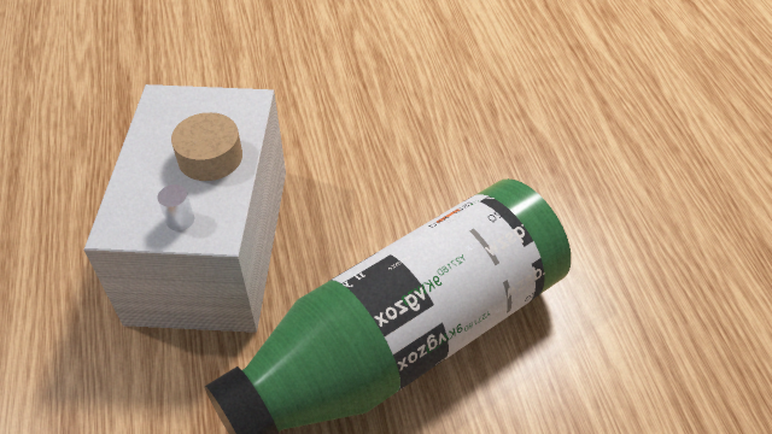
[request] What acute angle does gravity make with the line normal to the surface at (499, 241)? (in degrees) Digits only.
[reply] 20
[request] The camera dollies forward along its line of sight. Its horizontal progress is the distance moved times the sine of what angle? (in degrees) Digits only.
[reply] 39
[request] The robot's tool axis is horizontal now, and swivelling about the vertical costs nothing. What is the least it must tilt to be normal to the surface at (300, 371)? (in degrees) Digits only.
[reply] 59
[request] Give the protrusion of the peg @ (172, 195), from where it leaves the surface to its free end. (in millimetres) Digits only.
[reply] 14
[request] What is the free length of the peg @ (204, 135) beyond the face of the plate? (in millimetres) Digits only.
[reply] 12
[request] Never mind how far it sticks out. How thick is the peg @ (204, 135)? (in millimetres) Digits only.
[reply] 26
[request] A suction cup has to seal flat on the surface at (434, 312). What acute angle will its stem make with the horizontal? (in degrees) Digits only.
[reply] 48
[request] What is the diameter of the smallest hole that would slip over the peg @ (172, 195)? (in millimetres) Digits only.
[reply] 11
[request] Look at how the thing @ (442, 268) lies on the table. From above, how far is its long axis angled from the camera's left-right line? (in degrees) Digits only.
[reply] 36
